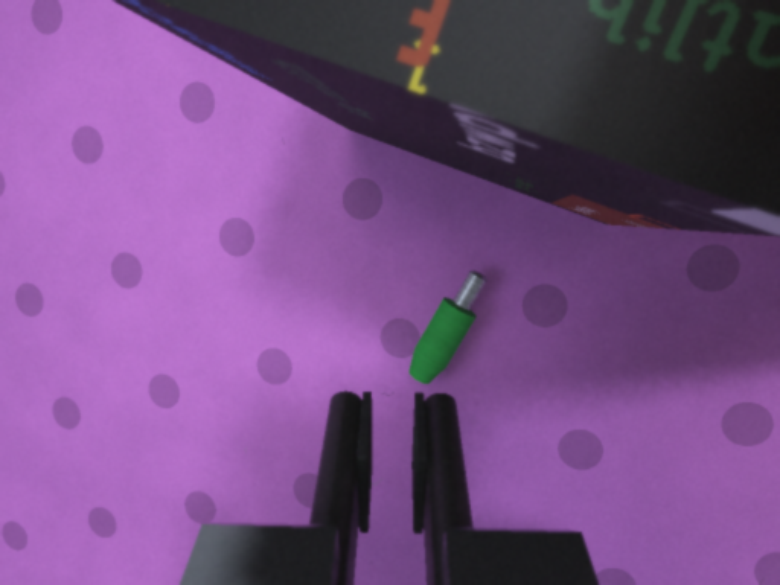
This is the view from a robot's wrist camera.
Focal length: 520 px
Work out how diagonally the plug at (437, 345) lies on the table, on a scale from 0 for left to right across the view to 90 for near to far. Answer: about 62°
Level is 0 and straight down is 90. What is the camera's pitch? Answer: about 75°
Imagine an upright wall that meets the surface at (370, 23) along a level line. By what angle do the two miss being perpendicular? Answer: about 0°
